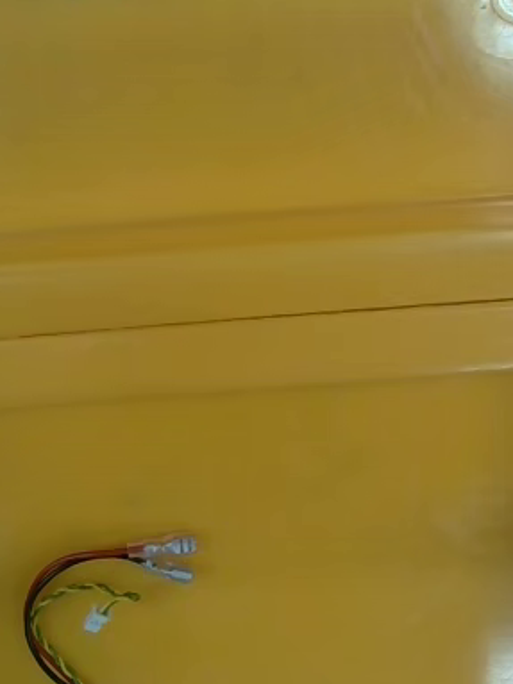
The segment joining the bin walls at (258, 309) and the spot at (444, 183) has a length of 0.089 m.
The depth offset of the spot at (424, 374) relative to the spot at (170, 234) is -0.043 m.
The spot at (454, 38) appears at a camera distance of 0.200 m.
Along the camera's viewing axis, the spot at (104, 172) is 0.203 m out.
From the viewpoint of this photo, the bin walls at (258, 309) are 0.147 m away.
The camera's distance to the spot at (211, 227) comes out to 0.200 m.
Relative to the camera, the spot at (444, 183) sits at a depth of 0.207 m.
